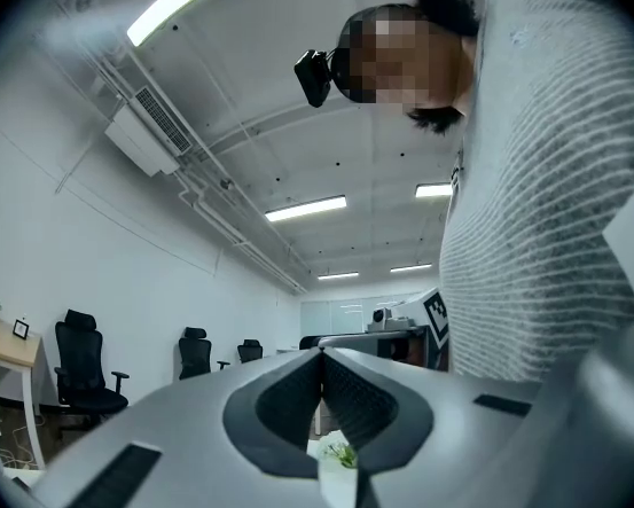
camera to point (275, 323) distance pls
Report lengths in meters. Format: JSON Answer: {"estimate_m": 3.96}
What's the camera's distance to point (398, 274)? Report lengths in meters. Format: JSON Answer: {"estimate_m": 4.69}
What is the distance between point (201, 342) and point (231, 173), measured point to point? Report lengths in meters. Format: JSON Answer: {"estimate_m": 2.62}
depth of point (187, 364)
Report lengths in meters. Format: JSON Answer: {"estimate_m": 1.78}
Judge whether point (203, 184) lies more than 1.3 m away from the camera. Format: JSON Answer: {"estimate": true}
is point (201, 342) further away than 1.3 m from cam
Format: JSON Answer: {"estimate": true}
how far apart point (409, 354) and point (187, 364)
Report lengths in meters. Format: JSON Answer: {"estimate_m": 2.84}
